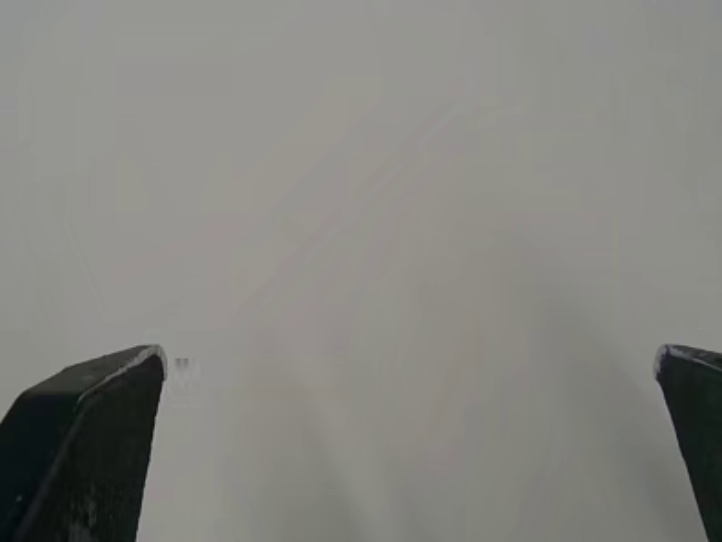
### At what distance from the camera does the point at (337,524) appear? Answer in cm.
Roughly 17.0 centimetres.

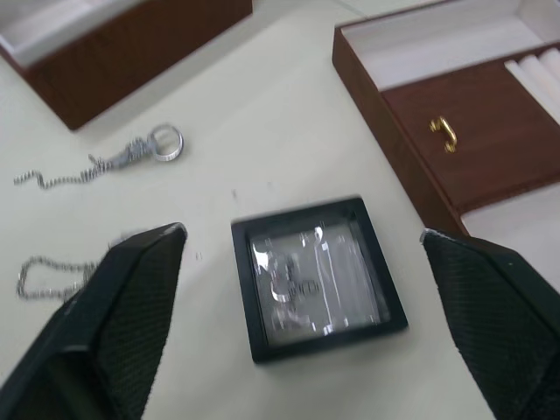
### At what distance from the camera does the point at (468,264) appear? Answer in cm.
Roughly 8.0 centimetres.

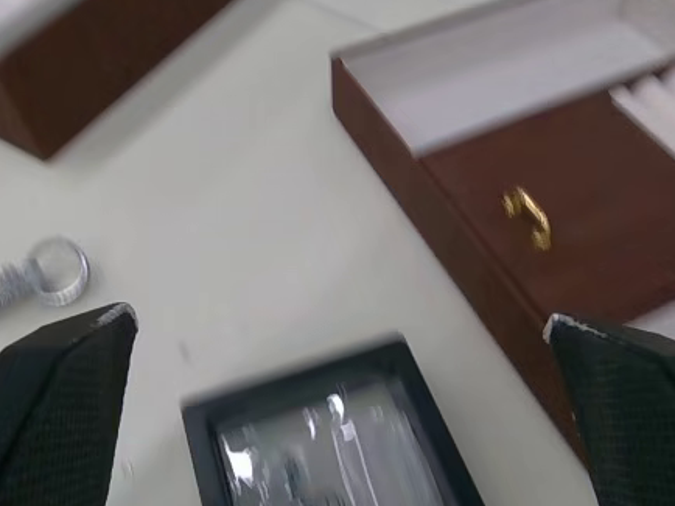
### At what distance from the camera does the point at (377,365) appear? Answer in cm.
Roughly 17.9 centimetres.

